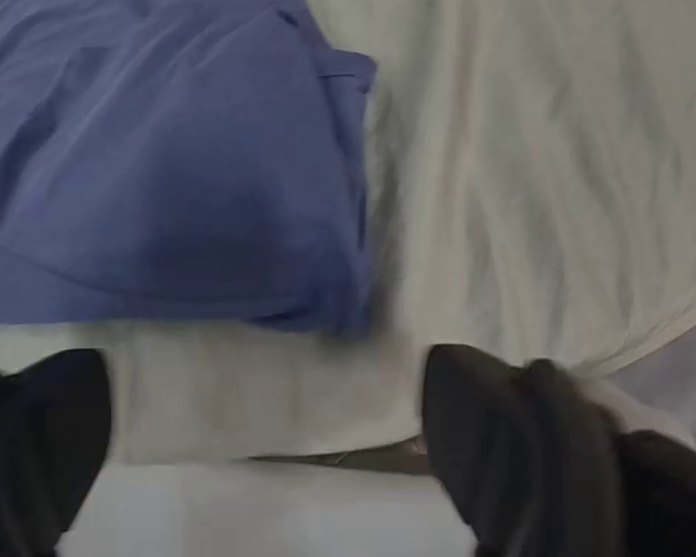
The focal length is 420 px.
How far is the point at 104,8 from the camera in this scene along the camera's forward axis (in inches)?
9.57

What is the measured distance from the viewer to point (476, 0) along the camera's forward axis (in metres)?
0.21

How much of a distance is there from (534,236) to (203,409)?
0.508 feet

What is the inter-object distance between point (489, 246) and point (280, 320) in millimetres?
89

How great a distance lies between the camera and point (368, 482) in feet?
0.53

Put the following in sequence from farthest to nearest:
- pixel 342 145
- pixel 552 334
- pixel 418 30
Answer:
pixel 418 30, pixel 342 145, pixel 552 334

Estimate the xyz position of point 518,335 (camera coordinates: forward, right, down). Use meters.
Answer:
(0.164, 0.068, 0.025)

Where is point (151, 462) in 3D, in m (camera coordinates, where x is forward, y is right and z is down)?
(0.167, -0.081, 0.086)

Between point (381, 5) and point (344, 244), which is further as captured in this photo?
point (381, 5)

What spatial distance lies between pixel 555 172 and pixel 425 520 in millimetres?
155

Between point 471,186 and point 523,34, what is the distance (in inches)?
4.20

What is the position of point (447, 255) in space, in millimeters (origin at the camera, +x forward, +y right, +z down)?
(174, 41, -8)

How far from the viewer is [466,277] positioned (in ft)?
0.56

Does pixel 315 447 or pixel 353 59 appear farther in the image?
pixel 353 59

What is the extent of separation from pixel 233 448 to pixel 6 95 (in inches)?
11.47

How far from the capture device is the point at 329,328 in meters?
0.17

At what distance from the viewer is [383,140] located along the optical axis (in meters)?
0.19

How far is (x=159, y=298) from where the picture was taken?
168mm

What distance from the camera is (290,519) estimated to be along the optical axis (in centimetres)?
15.9

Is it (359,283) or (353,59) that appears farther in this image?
(353,59)

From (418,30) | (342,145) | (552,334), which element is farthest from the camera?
(418,30)

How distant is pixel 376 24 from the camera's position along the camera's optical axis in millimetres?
212

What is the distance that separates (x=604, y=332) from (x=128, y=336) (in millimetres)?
209
